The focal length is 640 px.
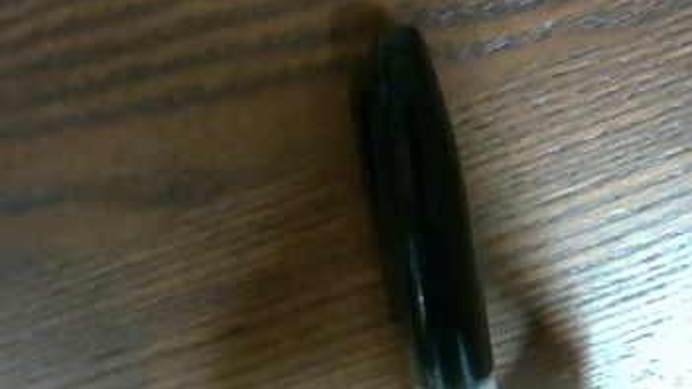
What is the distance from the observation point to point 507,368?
102mm

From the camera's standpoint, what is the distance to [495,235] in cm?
9.8

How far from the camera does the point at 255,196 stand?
9.9 cm

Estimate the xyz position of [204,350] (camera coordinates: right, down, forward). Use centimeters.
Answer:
(-2.3, 2.5, 10.4)

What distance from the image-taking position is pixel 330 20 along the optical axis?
93mm

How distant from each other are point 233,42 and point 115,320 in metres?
0.05

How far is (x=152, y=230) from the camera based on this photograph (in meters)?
0.10

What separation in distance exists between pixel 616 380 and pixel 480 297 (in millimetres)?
33

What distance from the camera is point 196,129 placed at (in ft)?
0.32

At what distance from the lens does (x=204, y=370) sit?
0.10 metres

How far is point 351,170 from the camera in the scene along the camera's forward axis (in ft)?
0.32

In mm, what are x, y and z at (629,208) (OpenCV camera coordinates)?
(44, 2, 96)

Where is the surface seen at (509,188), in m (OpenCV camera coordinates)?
(0.025, -0.001, 0.096)

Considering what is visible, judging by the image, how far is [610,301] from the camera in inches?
3.91

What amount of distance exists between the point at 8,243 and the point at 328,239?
4.9 centimetres

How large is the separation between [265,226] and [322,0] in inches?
1.35

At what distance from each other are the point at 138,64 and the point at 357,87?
3.2cm
